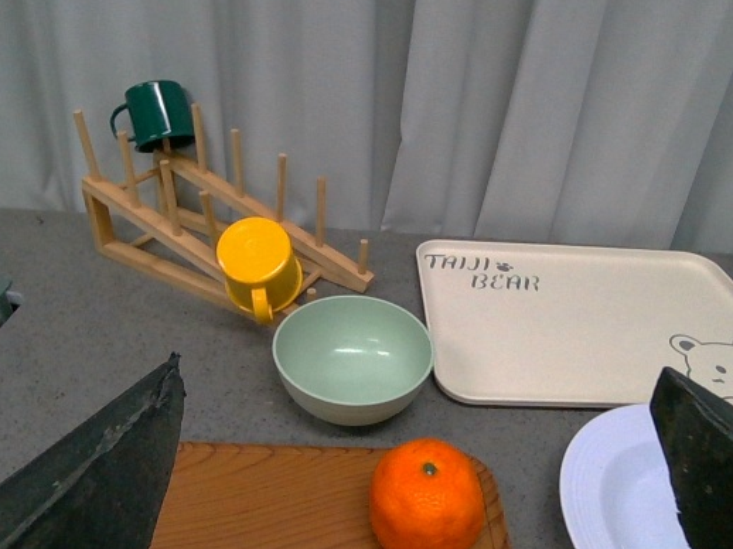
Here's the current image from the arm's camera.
Question: As seen in the photo, which lies farther from the camera: pixel 606,409 or pixel 480,217?
Answer: pixel 480,217

Question: For this image, determine the depth of pixel 730,225. Measure in inches.
Answer: around 29.9 inches

Question: which is nearer, pixel 82,399 or pixel 418,152
Answer: pixel 82,399

Question: Which is at a greater distance from the camera, pixel 235,419 or pixel 570,101?
Answer: pixel 570,101

